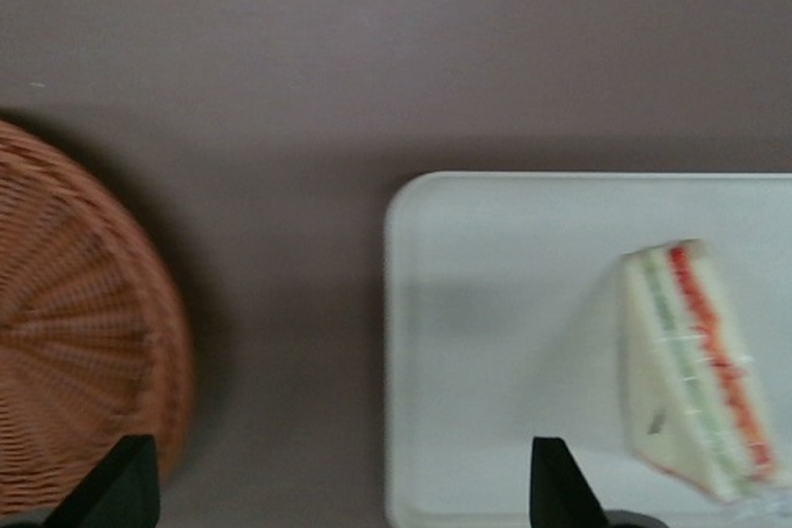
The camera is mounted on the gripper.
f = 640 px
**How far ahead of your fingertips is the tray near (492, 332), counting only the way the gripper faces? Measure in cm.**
Approximately 24.3 cm.

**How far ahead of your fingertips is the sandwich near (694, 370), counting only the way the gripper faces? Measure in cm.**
Approximately 18.3 cm.

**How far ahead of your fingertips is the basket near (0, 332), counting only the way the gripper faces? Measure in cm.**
Approximately 23.3 cm.

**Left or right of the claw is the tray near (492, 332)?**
Right.

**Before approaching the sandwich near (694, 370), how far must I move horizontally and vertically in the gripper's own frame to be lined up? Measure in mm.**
Right by 181 mm, then down by 51 mm.

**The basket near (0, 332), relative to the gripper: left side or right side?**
Left.

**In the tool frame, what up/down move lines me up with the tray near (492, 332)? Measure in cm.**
Down by 4.8 cm.

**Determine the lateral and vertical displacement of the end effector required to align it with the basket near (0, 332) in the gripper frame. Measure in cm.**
Left by 23.8 cm, then down by 4.5 cm.

